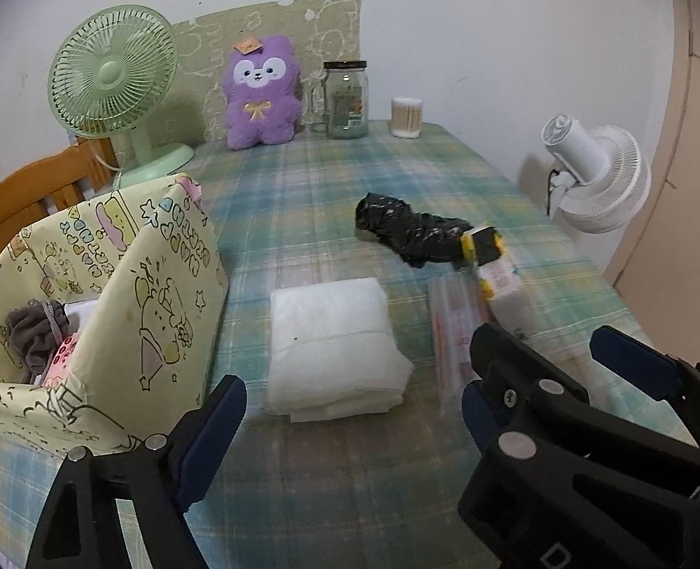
**Question:** Along the viewing direction, how far away is the surface at [177, 470]? No need to be exact.
**Answer:** 6 centimeters.

**Question:** please estimate depth for the surface at [298, 322]
No need to be exact.
**Answer:** 17 centimeters.

**Question:** Check which of the surface at [345, 483] and the surface at [510, 192] is farther from the camera.
**Answer:** The surface at [510, 192].

**Question:** Find the distance between the surface at [345, 483] and the surface at [177, 470]. No need to be exact.
**Answer:** 10 centimeters.

**Question:** distance from camera to the surface at [146, 217]? No need to be exact.
**Answer:** 17 centimeters.

**Question:** Straight-line distance, the surface at [510, 192] to the surface at [421, 508]? No need to be exact.
**Answer:** 37 centimeters.

**Question:** the depth at the surface at [334, 556]? No need to be exact.
**Answer:** 10 centimeters.

**Question:** Roughly how far is the surface at [146, 217] from the surface at [298, 322] in the actual scene? No need to be exact.
**Answer:** 13 centimeters.

